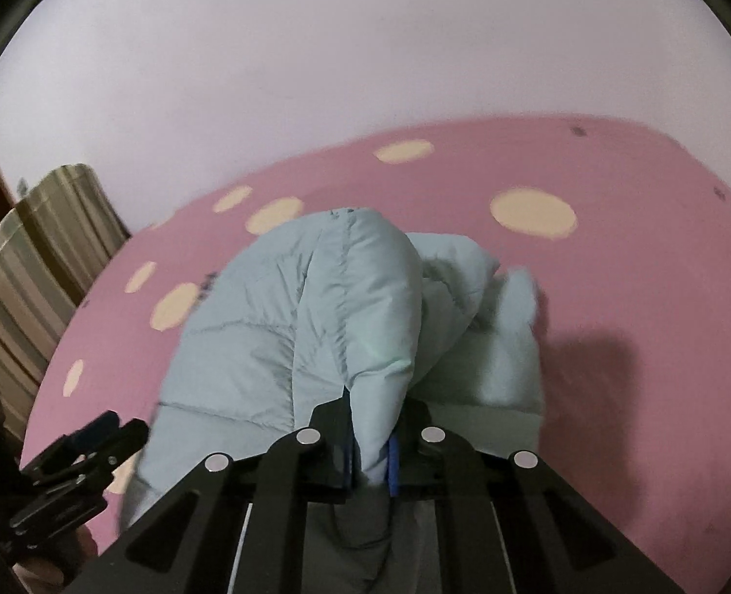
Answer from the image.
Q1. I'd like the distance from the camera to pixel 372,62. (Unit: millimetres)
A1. approximately 497 mm

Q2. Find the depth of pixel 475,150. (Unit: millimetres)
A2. approximately 437 mm

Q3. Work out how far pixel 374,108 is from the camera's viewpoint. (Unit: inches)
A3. approximately 22.8 in

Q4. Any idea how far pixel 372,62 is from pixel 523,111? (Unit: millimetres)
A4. approximately 358 mm

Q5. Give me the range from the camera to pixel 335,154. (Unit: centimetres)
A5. approximately 59.4 cm

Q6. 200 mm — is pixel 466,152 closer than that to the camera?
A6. nope

